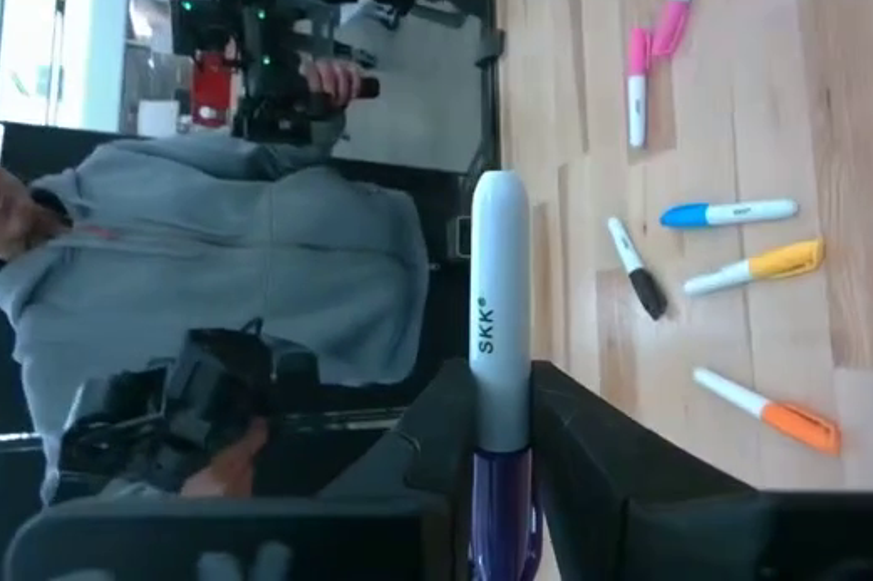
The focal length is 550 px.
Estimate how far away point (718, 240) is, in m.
0.34
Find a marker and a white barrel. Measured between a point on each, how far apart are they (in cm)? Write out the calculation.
Marker: pixel (810, 429), depth: about 27.2 cm
White barrel: pixel (501, 203), depth: about 9.5 cm
Gap across the image: about 19.6 cm
Depth gap = 27.2 - 9.5 = 17.7 cm
Total distance = sqrt(gap across the image^2 + depth gap^2) = sqrt(19.6^2 + 17.7^2) = 26.4 cm
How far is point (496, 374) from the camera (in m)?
0.09
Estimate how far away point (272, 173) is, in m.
0.74
